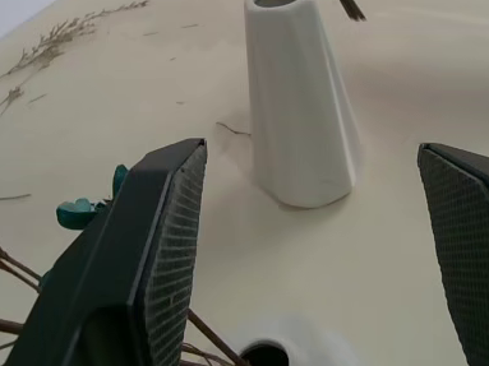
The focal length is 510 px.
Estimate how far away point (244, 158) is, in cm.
39.3
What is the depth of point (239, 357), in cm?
15.6
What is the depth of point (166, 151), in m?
0.093
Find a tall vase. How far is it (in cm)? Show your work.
Pixel: (301, 120)
Edges: (251, 99), (345, 93)
Span in the image = sqrt((345 - 251)^2 + (99 - 93)^2) = 94 px
True span: about 5.7 cm
Depth = focal length * true span / span in the image = 510 * 5.7 / 94 = 30.9 cm
